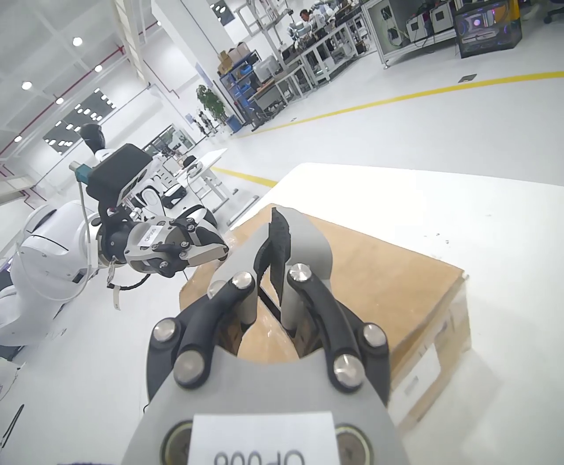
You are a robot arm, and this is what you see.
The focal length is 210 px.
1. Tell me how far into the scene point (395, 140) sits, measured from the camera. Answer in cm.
162.6 cm, roughly.
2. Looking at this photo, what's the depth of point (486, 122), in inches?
Point (486, 122) sits about 46.7 in away.
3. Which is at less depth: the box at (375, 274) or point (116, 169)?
Looks like the box at (375, 274).
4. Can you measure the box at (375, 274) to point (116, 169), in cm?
Straight line: 26.5 cm.
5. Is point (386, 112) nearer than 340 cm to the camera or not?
Yes
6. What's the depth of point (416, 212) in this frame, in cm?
It's about 38.8 cm away.
